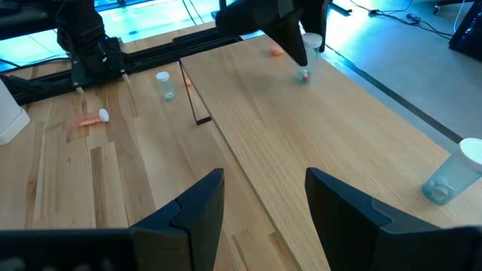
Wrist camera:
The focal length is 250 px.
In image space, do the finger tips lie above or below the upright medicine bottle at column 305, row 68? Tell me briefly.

The finger tips appear below the upright medicine bottle at column 305, row 68 in the picture.

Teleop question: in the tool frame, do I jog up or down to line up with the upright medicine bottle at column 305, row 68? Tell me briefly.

Move the gripper up.

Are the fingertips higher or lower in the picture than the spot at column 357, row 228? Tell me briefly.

In the picture, the fingertips appear higher than the spot at column 357, row 228.

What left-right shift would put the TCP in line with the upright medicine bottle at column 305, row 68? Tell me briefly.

6.8 centimetres right or so.

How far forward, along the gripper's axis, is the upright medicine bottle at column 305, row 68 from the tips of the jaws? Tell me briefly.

24.3 centimetres from the fingertips.

